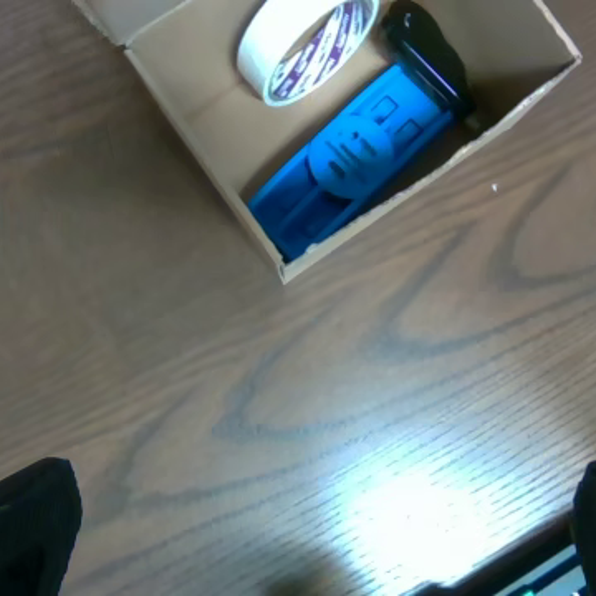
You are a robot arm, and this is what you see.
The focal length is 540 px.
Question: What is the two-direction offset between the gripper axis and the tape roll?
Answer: left: 0.023 meters, then up: 0.058 meters

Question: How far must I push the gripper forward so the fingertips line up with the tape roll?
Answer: about 0.245 meters

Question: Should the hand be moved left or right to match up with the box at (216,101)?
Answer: left

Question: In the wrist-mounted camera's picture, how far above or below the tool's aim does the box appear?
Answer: up: 0.033 meters

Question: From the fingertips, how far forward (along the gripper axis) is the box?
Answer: about 0.314 meters

